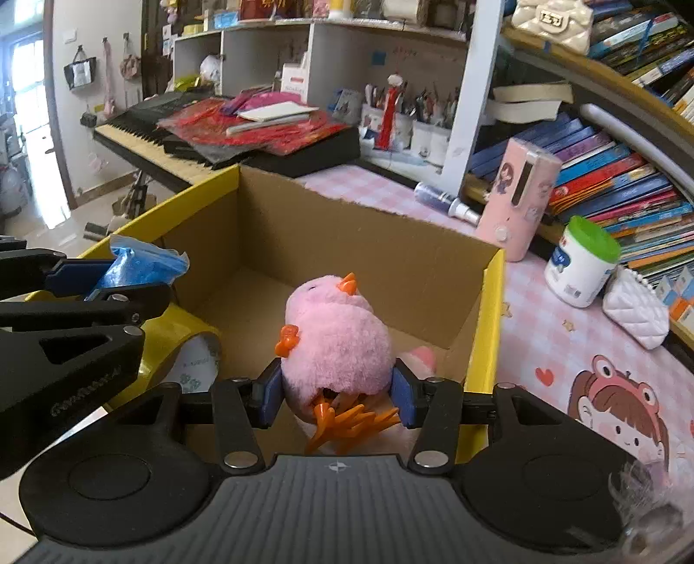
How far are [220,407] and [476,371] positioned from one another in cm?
11.9

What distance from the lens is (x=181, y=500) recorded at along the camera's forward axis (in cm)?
4.2

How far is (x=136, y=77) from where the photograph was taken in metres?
1.64

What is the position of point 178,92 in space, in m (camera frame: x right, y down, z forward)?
(-0.575, -0.718, 0.930)

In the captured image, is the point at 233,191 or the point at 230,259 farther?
the point at 230,259

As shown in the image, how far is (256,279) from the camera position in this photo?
330mm

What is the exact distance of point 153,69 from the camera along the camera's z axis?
1.56 m

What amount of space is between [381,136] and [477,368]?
51.5cm

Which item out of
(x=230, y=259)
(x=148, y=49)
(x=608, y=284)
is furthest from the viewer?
(x=148, y=49)

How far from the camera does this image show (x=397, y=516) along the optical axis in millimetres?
42

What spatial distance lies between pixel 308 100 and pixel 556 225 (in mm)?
608

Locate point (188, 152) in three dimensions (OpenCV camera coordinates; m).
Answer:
(-0.274, -0.253, 0.526)

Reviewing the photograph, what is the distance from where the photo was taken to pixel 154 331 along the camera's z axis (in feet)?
0.55

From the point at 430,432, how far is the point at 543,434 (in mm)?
28

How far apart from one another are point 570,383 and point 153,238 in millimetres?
411

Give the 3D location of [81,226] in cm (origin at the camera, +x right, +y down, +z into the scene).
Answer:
(-169.5, -41.1, 165.0)

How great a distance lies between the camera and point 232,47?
0.79 meters

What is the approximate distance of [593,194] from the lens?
404 millimetres

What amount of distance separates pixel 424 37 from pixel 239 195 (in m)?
0.73

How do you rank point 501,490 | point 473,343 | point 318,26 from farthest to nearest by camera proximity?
point 318,26
point 473,343
point 501,490

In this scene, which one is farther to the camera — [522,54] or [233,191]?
[522,54]

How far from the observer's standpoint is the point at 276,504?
0.04m
